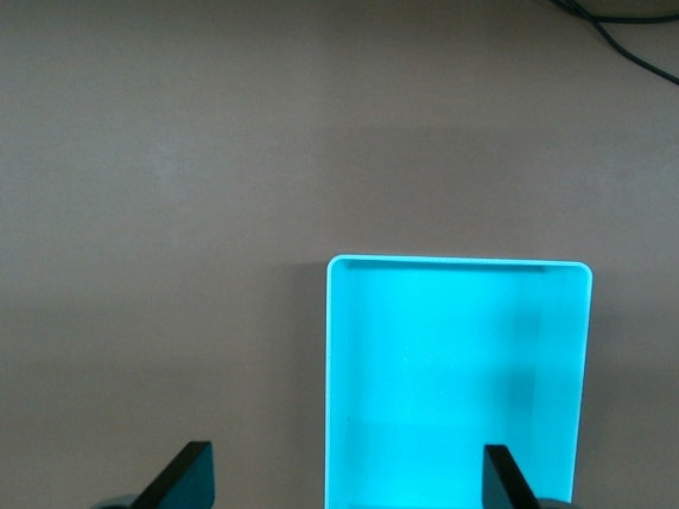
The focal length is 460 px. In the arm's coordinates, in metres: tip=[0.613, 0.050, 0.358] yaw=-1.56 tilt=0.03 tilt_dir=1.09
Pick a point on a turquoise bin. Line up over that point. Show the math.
Turquoise bin: pixel (457, 355)
Spot straight below the gripper: (377, 306)
Offset right in the image: about 0.091 m
Offset up in the image: about -0.058 m
Image right, in the arm's axes = (cos(yaw), sin(yaw)) = (cos(-1.56), sin(-1.56)) = (0.011, -1.000)
Image up, in the arm's axes = (-sin(yaw), cos(yaw)) = (1.000, 0.011)
Move = offset right * image right + offset up * image up = 0.091 * (0.011, -1.000) + (-0.058) * (1.000, 0.011) = (-0.057, -0.092) m
Target = tip + move = (0.613, 0.050) + (-0.057, -0.092) = (0.556, -0.042) m
Distance to move = sqrt((-0.057)^2 + (-0.092)^2) = 0.108 m
Lined up to begin with (within 0.02 m)? 0.108 >= 0.02, so no
